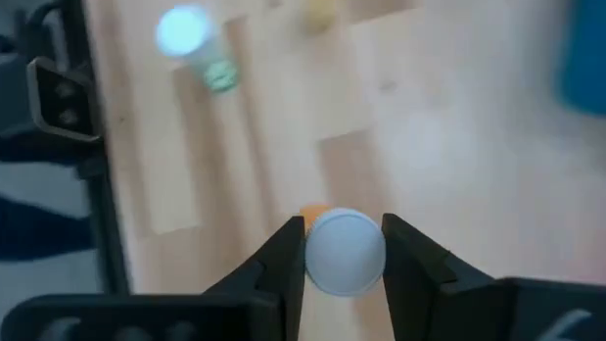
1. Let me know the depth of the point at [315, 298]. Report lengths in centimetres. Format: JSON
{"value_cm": 20.6}
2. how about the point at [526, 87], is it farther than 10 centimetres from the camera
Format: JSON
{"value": true}
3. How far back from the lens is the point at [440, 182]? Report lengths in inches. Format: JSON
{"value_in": 8.3}
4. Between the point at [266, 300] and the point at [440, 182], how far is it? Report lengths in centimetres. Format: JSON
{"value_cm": 18.1}
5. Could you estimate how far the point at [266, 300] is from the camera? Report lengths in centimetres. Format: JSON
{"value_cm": 6.0}
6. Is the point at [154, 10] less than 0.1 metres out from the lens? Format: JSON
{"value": false}
